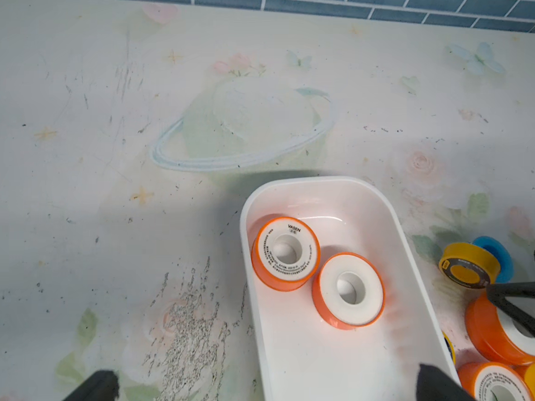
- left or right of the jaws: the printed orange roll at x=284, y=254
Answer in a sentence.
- With respect to the fingers, the printed orange roll at x=284, y=254 is located on the right.
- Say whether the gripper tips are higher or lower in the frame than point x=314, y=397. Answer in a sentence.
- In the frame, the gripper tips appear higher than point x=314, y=397.
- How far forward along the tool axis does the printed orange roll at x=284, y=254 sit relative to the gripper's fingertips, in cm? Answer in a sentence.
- The fingertips would draw even with the printed orange roll at x=284, y=254 after a forward move of 21.2 centimeters.
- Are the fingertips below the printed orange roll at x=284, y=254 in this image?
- Yes.
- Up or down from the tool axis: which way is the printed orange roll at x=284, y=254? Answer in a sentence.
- In the gripper's own frame, pointing straight at the printed orange roll at x=284, y=254 requires the gripper to move down.
